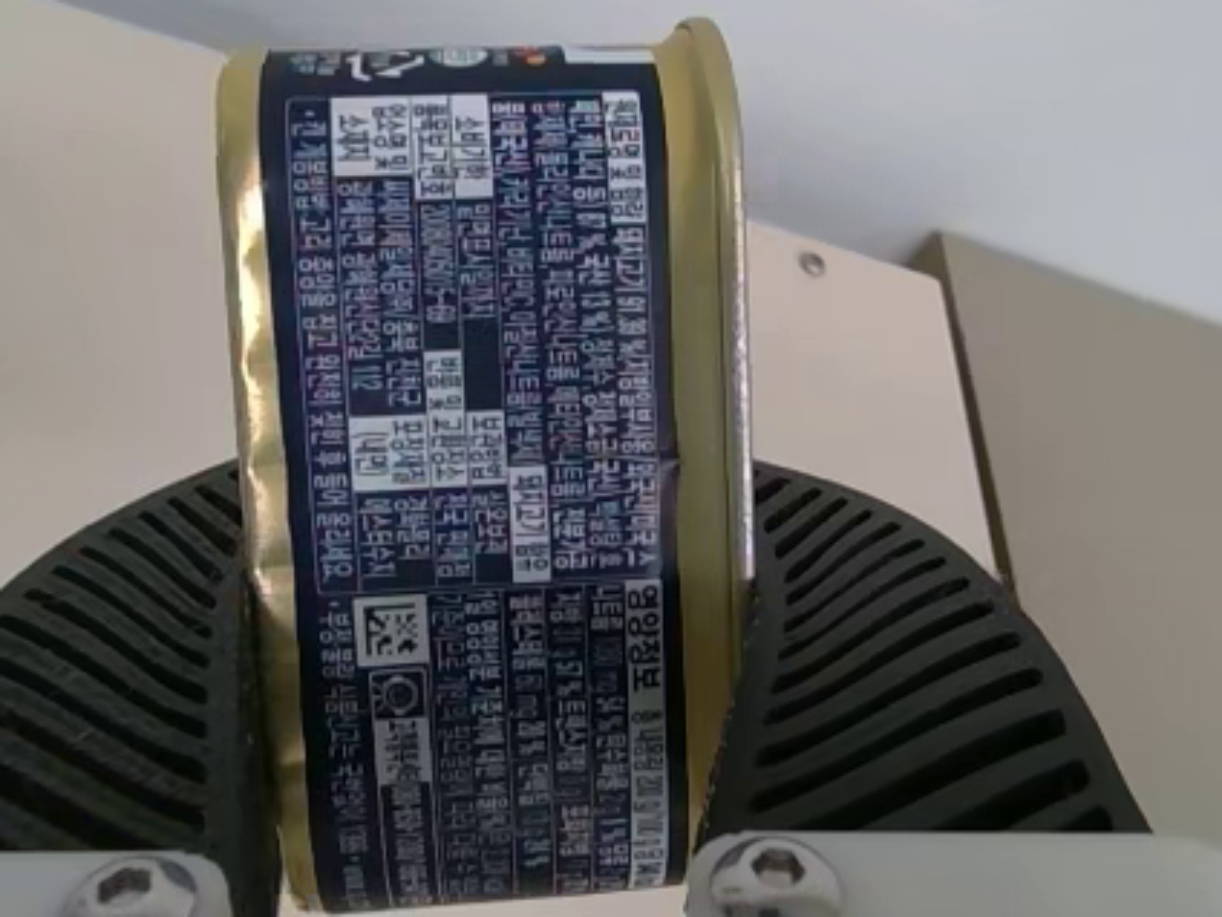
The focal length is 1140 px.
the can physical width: 2 inches
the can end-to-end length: 3 inches
